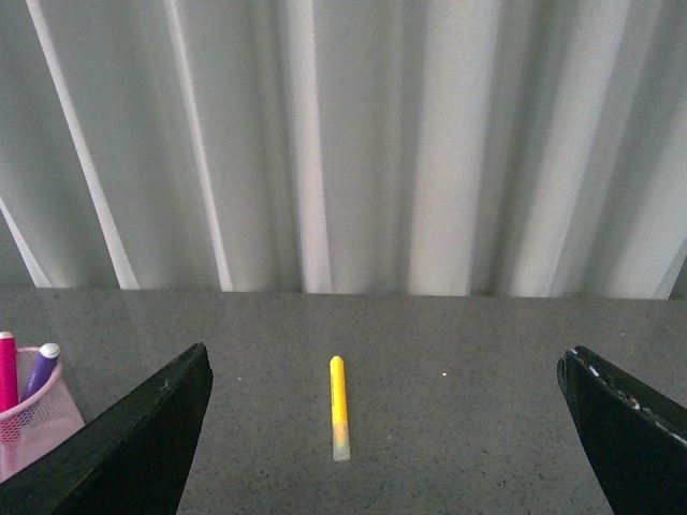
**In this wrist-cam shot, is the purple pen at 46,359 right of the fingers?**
no

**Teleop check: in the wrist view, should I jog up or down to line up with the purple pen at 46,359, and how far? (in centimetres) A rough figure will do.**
down by 19 centimetres

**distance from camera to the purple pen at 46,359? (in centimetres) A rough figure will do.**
roughly 37 centimetres

